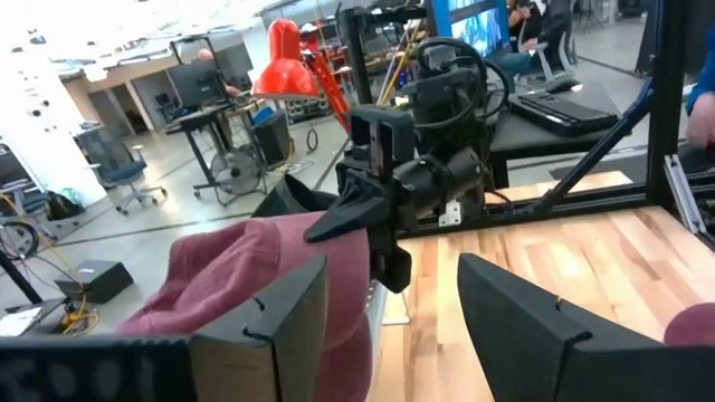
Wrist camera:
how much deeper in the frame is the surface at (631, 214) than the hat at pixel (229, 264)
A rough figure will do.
12in
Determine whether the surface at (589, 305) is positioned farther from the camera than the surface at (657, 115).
nope
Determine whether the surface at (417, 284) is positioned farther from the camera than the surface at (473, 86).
yep
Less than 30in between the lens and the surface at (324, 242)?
yep
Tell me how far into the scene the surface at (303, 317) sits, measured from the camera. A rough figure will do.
3in
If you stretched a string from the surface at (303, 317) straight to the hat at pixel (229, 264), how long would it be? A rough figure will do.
9in
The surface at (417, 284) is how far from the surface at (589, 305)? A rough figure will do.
10in
